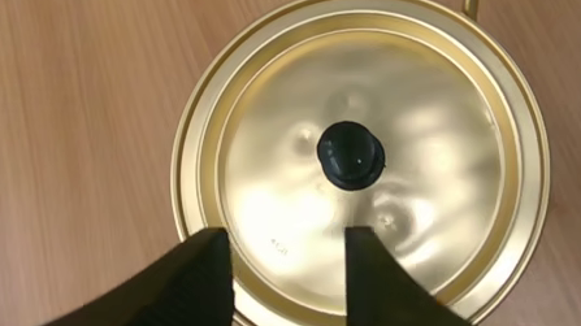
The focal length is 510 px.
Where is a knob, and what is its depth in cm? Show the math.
Position in the image: (348, 159)
Edge pixels: (324, 130), (374, 181)
Apparent span = √((374 - 324)² + (181 - 130)²) = 71 px
Real span ≈ 2.9 cm
Depth = focal length · real span / apparent span = 510 · 2.9 / 71 = 20.8 cm
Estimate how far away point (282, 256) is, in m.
0.226
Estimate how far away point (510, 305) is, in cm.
26.5
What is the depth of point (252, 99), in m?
0.248
